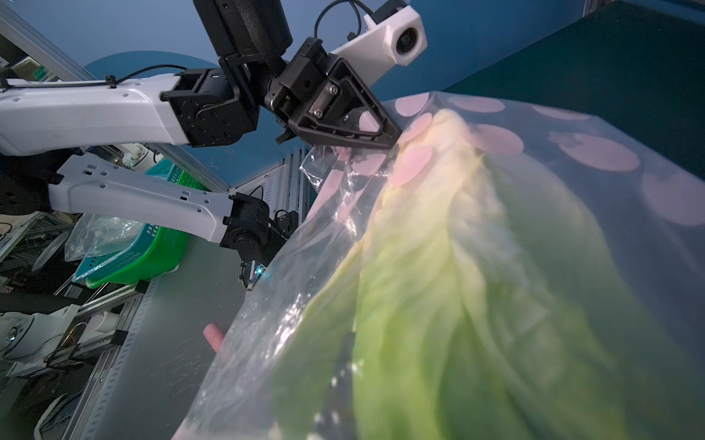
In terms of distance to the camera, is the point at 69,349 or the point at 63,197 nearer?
the point at 63,197

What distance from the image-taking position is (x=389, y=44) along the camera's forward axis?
210 mm

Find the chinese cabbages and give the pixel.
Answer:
[458, 286]

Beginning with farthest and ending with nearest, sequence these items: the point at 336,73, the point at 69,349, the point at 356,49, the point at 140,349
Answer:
1. the point at 69,349
2. the point at 140,349
3. the point at 356,49
4. the point at 336,73

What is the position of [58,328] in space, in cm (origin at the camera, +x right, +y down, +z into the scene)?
(-85.6, 33.0, 71.9)

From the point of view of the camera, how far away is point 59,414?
58.2cm

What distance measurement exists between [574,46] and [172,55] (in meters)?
0.819

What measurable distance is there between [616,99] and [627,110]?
0.028 m

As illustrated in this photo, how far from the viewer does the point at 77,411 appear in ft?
1.796

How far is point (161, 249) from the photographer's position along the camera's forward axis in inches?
24.91

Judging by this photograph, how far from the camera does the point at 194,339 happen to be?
0.507 meters

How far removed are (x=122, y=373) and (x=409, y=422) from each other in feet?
2.545

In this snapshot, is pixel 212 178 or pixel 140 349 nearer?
pixel 140 349

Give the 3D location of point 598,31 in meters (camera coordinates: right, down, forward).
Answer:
(0.473, -0.315, 0.472)

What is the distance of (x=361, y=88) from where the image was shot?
0.192 metres

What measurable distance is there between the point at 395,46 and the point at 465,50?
0.475 m

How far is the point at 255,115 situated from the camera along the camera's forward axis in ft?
0.800

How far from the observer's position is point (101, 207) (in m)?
0.296
